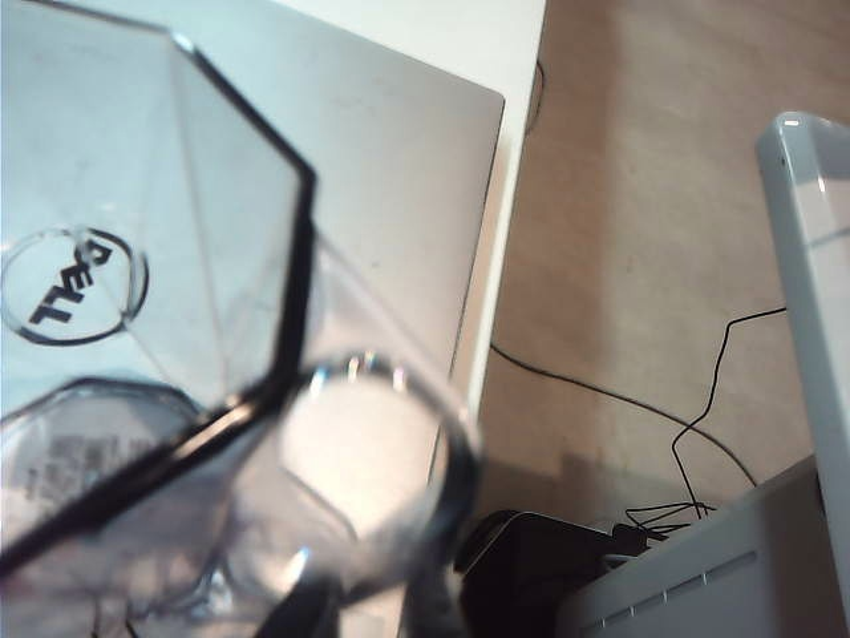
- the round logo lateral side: left
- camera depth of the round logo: 173 millimeters
